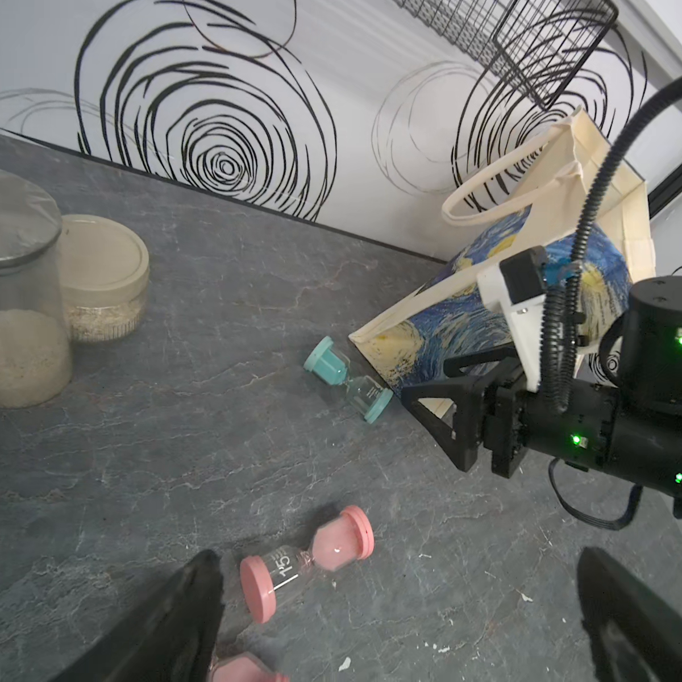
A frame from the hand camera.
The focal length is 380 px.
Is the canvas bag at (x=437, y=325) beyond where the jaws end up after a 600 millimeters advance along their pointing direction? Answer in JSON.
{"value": false}
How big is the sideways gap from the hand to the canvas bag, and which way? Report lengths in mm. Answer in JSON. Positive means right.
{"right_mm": 48}
